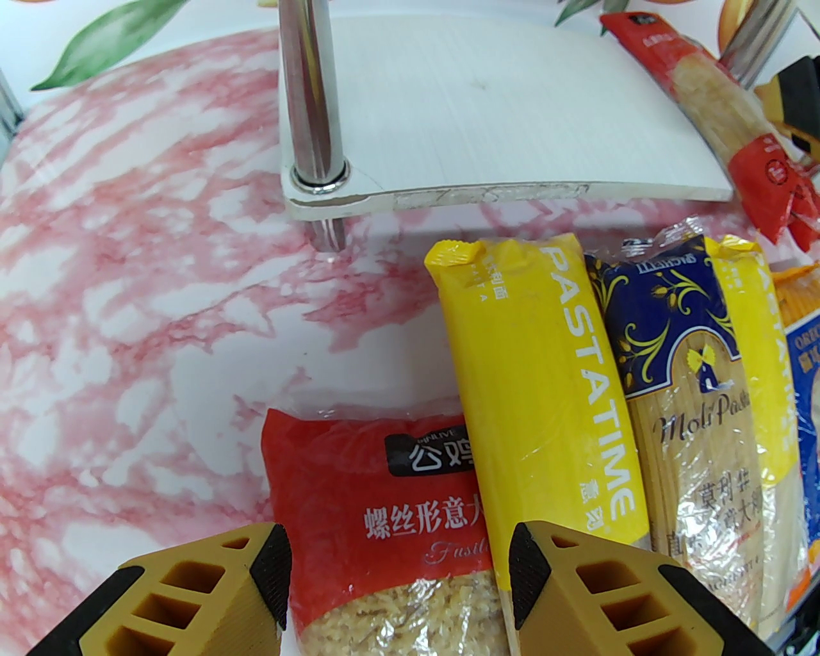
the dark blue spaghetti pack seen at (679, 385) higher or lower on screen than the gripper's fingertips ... Higher
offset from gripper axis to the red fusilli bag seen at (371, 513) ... Left: 0.3 centimetres and down: 6.1 centimetres
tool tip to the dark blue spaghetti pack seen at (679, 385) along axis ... 6.7 centimetres
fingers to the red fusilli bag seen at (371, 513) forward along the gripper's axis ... 5.4 centimetres
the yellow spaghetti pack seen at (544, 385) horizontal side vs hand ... Right
